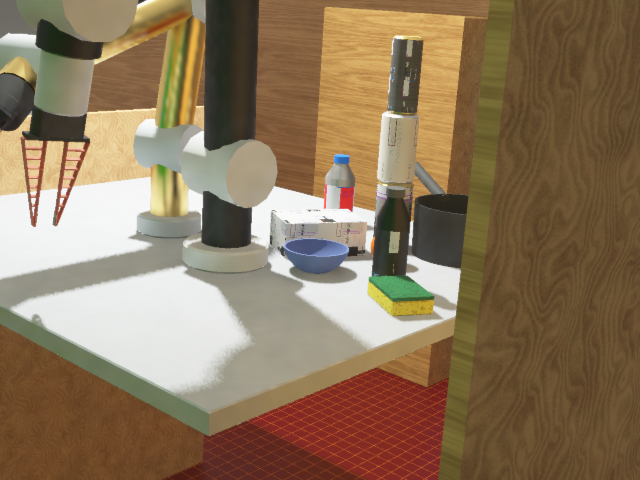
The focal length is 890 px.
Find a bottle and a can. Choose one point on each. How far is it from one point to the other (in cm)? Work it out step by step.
Bottle: pixel (391, 235), depth ≈ 136.7 cm
Can: pixel (405, 75), depth ≈ 153.2 cm
Gap in the image plane ≈ 27.9 cm
Depth gap = 153.2 - 136.7 = 16.5 cm
Distance = sqrt(gap in the image plane^2 + depth gap^2) = sqrt(27.9^2 + 16.5^2) = 32.4 cm
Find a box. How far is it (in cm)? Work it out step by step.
Position in the image: (318, 228)
Edge pixels: (270, 234), (366, 232)
Apparent size = sqrt((366 - 270)^2 + (234 - 232)^2) = 96 px
Physical size ≈ 17.0 cm
Depth = focal length * physical size / apparent size = 890 * 17.0 / 96 = 157.6 cm
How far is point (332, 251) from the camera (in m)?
1.50
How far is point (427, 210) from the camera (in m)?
1.53
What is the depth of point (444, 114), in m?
2.82
